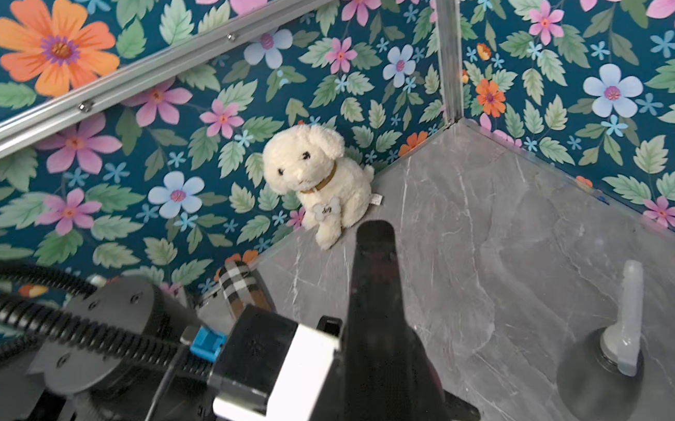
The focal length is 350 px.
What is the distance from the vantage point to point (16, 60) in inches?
17.51

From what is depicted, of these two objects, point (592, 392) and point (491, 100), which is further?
point (491, 100)

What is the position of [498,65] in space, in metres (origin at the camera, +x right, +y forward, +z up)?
(0.336, 0.675, 0.281)

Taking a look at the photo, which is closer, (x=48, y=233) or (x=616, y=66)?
(x=616, y=66)

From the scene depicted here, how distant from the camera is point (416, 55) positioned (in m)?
0.735

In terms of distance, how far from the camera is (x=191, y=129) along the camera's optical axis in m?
0.595

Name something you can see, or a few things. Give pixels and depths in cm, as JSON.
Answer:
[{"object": "smoky-grey spray bottle", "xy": [600, 380], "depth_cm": 36.7}, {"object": "whitish nozzle", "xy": [630, 317], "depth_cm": 30.9}]

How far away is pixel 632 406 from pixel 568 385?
64mm

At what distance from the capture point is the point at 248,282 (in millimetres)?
673

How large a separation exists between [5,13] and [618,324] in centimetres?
72.5

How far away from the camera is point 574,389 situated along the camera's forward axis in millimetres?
415

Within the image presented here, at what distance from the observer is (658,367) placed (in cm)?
43.1

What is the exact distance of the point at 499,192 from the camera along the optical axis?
2.158 ft

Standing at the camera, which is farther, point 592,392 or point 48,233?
point 48,233

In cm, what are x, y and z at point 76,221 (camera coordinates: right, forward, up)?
(-40.5, 59.0, -1.2)

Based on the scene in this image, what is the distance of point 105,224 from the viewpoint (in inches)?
24.23

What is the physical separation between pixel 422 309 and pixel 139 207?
50.1 cm

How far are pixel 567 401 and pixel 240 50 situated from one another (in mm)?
657
